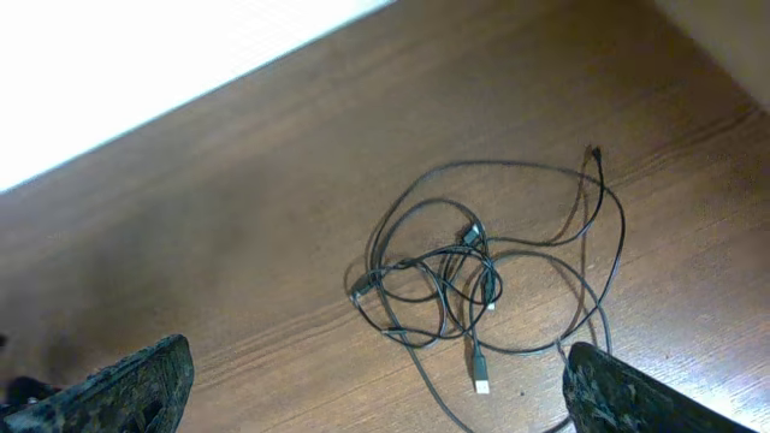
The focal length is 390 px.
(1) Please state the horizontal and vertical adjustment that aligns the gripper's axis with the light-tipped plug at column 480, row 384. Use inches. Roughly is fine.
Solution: 4 to the right, 10 down
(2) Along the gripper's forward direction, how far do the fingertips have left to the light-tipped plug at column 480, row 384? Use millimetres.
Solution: 226
